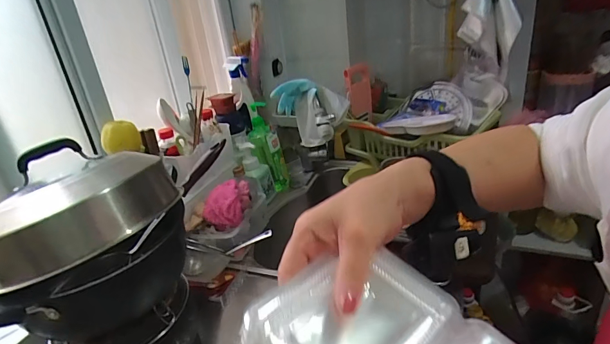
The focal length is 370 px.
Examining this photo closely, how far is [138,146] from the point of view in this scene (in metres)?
0.795

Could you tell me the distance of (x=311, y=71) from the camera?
1318mm

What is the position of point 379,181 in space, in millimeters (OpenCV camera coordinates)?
(57, 7, 289)

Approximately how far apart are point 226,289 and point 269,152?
44.5 cm

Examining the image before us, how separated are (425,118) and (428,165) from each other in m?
0.877

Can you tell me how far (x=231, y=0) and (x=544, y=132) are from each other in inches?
54.00

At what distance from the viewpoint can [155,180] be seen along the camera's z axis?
1.592ft

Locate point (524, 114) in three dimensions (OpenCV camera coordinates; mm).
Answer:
(655, -170, 1121)

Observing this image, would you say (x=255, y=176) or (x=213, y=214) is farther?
(x=255, y=176)

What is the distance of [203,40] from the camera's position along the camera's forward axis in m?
1.317

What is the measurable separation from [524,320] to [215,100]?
121.7 cm

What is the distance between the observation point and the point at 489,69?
106.3cm

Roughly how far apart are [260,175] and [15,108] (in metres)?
0.559

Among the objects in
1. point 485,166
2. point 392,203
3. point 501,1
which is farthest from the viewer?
point 501,1

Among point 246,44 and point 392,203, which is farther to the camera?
point 246,44

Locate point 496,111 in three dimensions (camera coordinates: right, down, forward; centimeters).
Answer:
(52.6, -16.7, 102.9)

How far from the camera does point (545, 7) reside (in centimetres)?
104.7

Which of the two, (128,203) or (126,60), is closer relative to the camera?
(128,203)

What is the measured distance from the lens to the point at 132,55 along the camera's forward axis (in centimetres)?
107.2

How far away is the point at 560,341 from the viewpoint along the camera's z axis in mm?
1136

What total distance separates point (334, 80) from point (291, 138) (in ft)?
0.990

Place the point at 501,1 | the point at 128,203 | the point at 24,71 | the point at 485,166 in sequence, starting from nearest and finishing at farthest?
the point at 485,166 < the point at 128,203 < the point at 24,71 < the point at 501,1

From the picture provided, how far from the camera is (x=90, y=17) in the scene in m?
1.027
